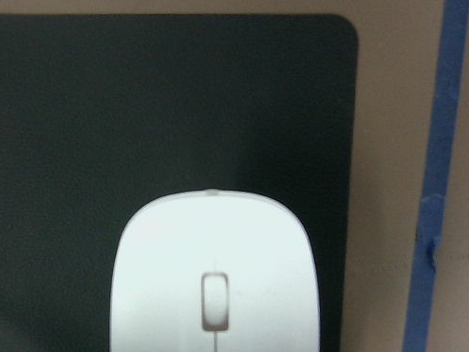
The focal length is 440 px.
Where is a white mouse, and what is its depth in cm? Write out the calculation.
Position in the image: (215, 306)
Edge pixels: (111, 321), (318, 321)
Size in the image = 318 − 111 = 207 px
Real size ≈ 5.8 cm
Distance from the camera = focal length × real size / size in the image = 440 × 5.8 / 207 = 12.3 cm
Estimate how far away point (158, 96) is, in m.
0.18
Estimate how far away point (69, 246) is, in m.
0.19
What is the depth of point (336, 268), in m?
0.18
